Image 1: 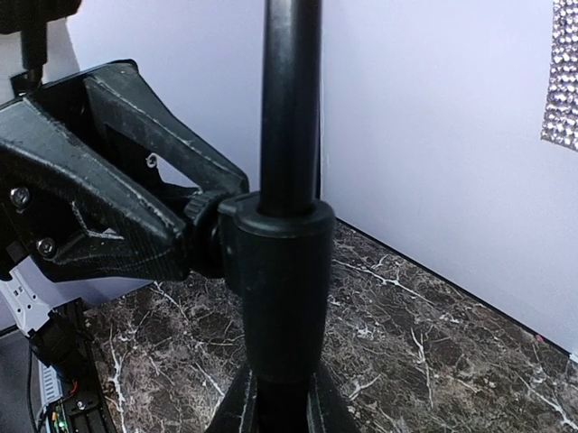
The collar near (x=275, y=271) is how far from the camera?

approx. 0.053 m

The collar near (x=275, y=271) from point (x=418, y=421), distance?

approx. 0.484 m

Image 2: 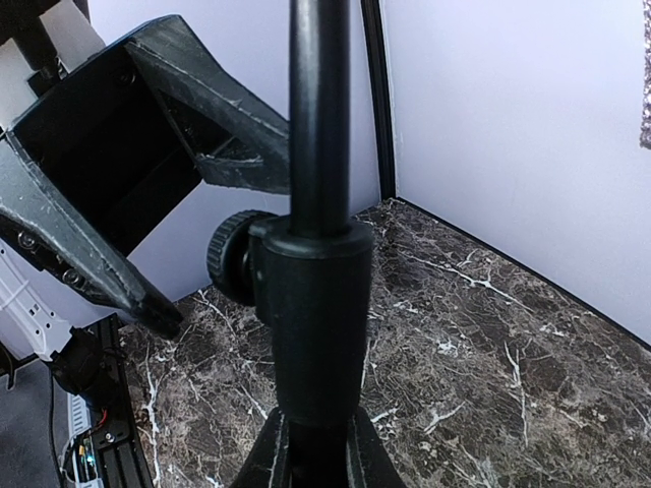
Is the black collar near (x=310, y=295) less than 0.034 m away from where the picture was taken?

no

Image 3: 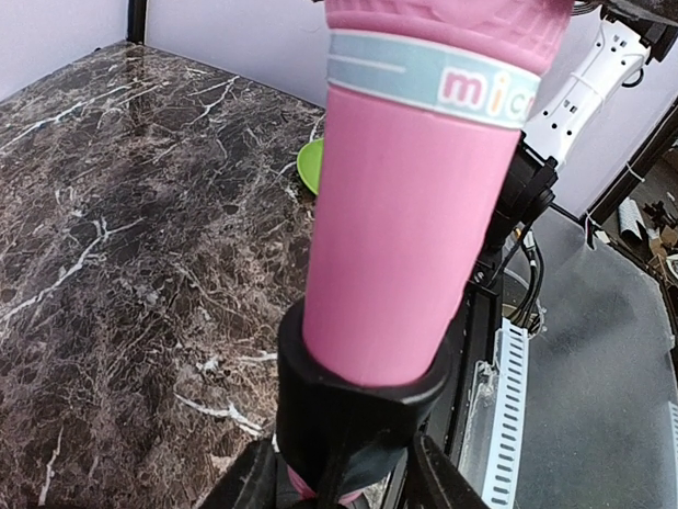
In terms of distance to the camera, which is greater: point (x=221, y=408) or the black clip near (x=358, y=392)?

point (x=221, y=408)

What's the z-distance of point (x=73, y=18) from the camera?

approx. 0.470 m

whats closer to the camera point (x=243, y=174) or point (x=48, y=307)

point (x=48, y=307)

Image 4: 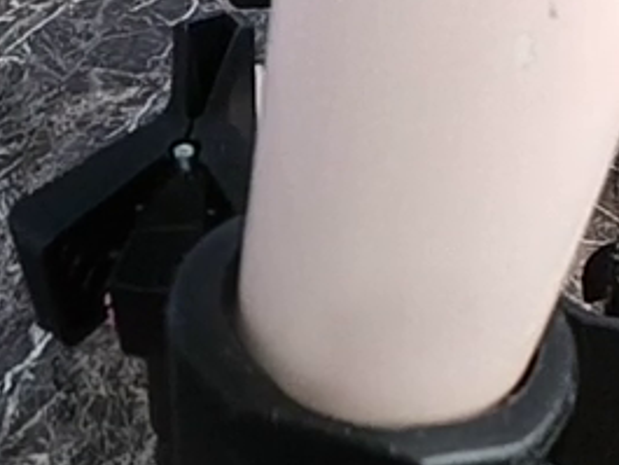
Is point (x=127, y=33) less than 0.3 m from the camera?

no

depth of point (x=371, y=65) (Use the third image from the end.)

approx. 0.711 m

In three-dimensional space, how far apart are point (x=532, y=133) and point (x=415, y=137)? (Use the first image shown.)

approx. 0.256 m

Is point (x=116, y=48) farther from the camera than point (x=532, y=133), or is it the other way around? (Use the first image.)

point (x=116, y=48)

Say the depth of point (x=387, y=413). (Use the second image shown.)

approx. 0.413 m

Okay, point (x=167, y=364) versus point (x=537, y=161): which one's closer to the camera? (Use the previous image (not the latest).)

point (x=167, y=364)

